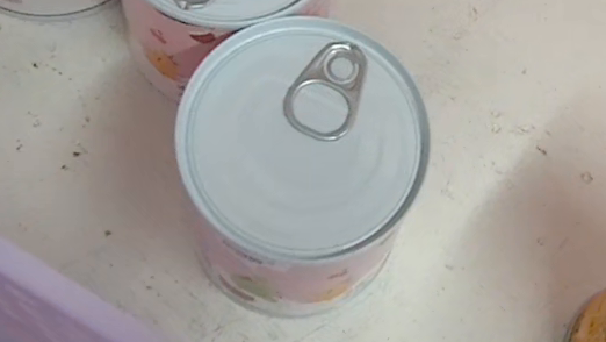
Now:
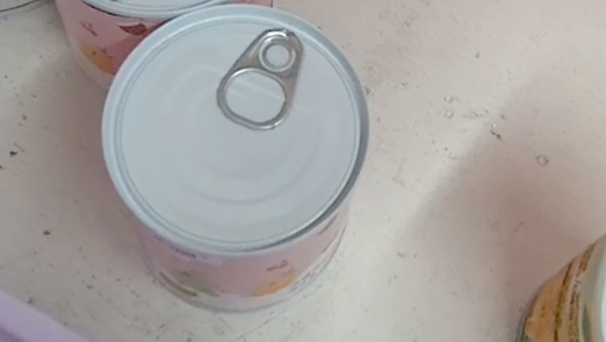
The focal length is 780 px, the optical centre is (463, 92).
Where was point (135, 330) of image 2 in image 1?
[191, 332]
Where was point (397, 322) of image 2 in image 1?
[445, 333]
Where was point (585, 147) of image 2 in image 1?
out of view
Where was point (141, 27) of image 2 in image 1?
[210, 36]
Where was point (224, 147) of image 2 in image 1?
[290, 156]
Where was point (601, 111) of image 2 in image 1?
out of view
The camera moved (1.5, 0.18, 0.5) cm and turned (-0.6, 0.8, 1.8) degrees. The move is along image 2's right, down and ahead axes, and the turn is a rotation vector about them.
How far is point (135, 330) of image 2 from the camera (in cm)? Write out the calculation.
Match in image 1: (191, 332)
Lens distortion: small, but non-square pixels can throw off triangulation
Depth ≈ 25.0 cm
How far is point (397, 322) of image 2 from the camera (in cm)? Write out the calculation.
Match in image 1: (445, 333)
Lens distortion: small, but non-square pixels can throw off triangulation
Depth ≈ 27.2 cm
